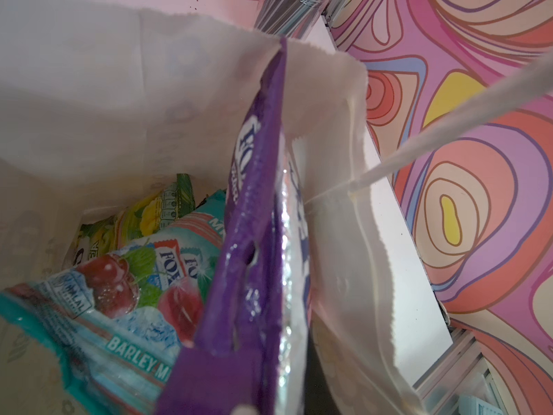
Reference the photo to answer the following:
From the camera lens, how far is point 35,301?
10.8 centimetres

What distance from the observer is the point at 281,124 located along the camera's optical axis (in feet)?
0.246

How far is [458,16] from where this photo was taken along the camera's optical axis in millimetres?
384

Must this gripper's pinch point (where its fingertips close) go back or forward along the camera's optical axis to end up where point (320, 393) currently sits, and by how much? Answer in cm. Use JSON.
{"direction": "back", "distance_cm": 3.1}

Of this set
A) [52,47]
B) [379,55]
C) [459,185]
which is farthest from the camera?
[379,55]

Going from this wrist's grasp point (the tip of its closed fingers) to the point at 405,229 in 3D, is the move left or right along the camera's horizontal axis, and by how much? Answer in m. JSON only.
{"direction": "right", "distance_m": 0.261}

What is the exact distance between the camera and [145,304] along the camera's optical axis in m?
0.118

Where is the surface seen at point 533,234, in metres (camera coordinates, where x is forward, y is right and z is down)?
(0.377, 0.390, 0.038)

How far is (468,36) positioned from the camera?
1.246 ft

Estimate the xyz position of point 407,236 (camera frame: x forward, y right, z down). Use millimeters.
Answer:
(475, 257, 52)

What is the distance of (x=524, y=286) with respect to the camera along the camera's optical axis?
40.2 centimetres

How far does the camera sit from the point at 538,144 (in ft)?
1.140

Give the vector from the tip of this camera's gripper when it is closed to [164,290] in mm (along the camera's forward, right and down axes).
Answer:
(29, -55, -8)

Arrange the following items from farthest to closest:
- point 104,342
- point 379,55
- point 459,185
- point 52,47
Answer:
point 379,55 → point 459,185 → point 104,342 → point 52,47

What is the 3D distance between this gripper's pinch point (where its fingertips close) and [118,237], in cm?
16.1

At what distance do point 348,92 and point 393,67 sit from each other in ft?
1.656

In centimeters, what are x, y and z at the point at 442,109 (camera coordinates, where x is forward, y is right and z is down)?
(43.3, 29.7, -16.6)

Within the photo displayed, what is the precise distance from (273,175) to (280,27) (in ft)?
1.126

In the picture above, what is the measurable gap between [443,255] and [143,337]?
0.564m

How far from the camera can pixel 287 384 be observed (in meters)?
0.055

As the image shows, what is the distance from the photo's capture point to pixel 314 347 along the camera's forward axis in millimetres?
79

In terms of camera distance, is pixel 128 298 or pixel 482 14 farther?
pixel 482 14

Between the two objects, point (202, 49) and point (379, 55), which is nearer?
point (202, 49)

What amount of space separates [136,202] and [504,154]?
51.8cm

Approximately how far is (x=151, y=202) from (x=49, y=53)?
12.7cm

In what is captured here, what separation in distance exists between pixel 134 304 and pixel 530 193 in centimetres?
52.0
